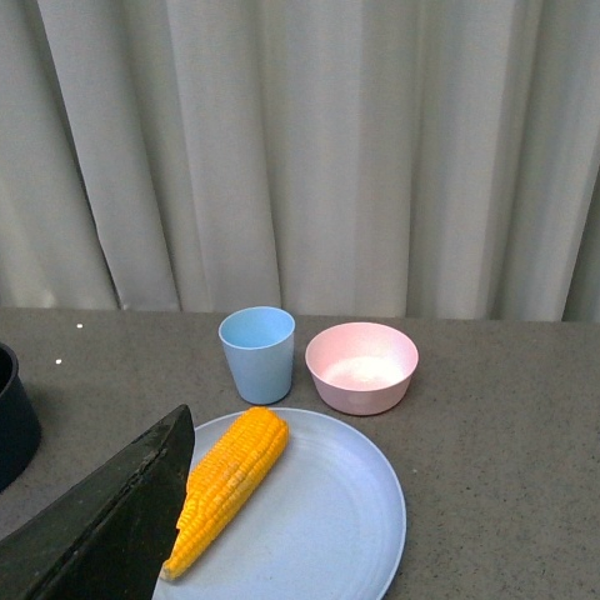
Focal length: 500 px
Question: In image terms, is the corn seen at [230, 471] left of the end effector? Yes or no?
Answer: Yes.

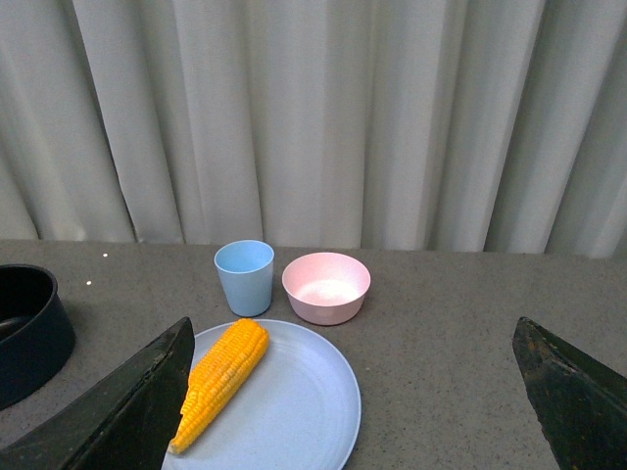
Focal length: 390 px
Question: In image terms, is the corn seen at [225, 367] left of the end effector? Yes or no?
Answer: Yes.

